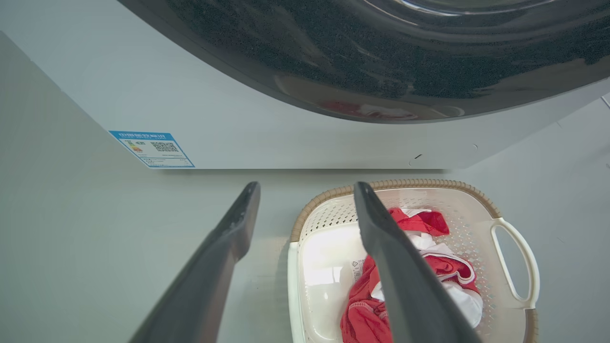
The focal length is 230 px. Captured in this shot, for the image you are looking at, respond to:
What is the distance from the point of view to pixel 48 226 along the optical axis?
299 millimetres

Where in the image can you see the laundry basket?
[476, 219]
